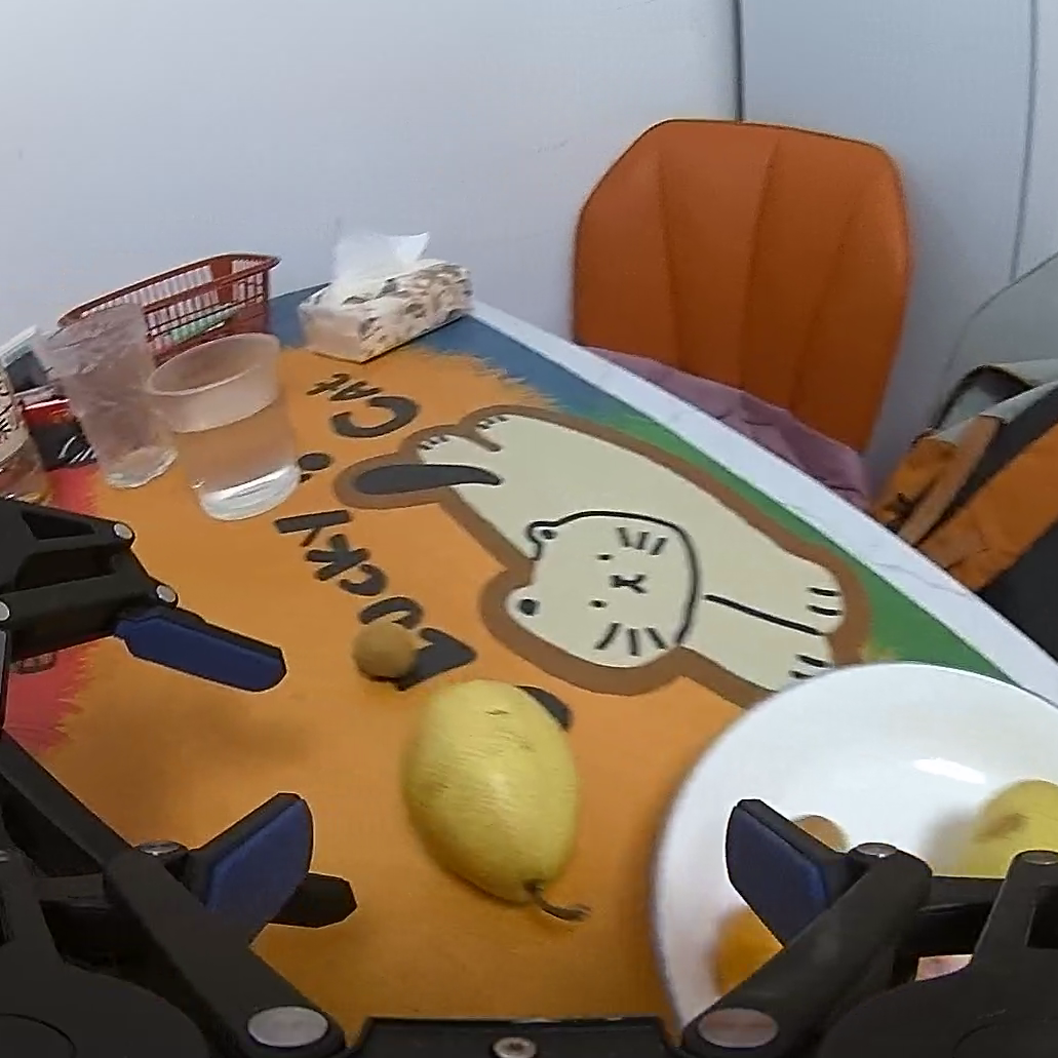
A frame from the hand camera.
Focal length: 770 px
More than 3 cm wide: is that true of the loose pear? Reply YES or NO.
YES
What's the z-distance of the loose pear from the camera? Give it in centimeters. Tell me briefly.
Measured from the camera, the loose pear is 24.4 cm away.
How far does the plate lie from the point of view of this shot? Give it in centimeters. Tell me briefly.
Measured from the camera, the plate is 27.4 cm away.
